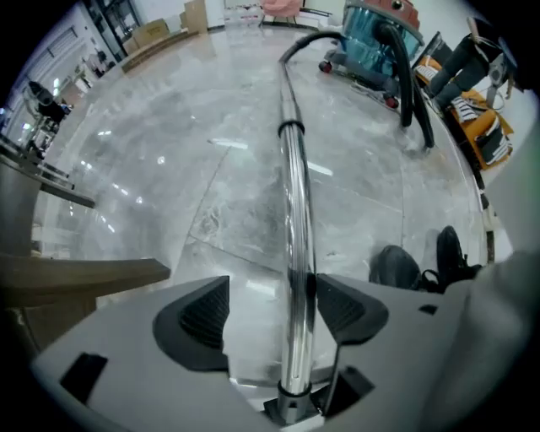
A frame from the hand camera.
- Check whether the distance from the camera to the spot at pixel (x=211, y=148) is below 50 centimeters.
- Yes
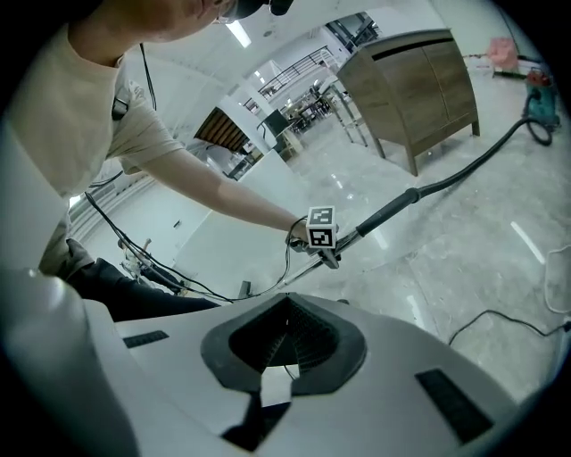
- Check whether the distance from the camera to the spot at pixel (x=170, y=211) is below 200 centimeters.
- No
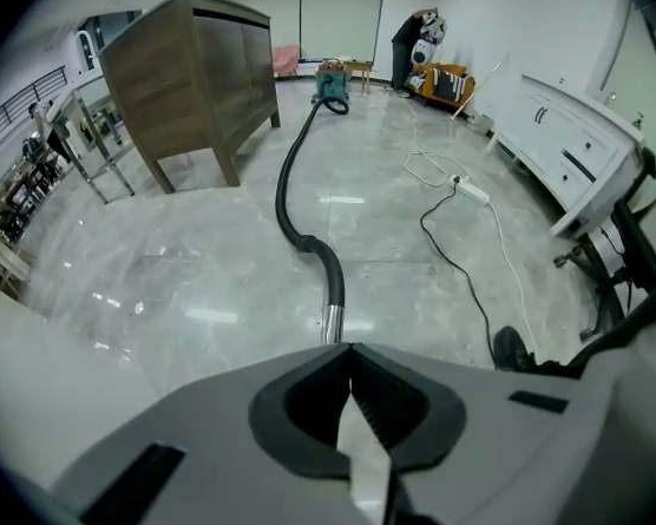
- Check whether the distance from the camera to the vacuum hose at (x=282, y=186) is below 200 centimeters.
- Yes
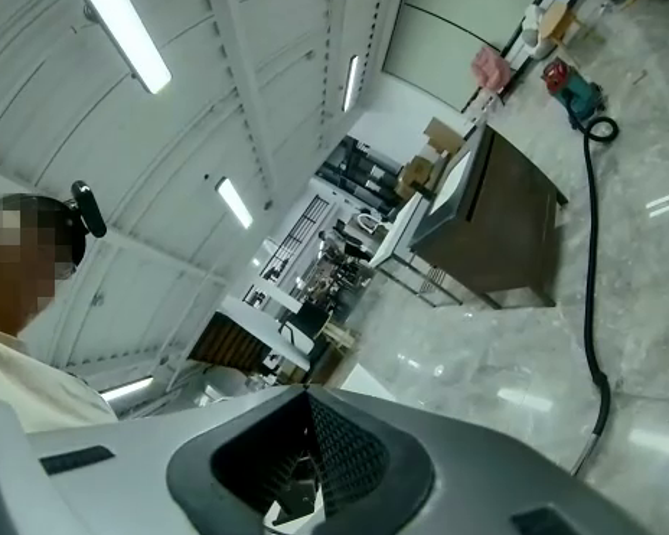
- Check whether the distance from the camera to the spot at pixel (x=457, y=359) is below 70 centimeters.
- No
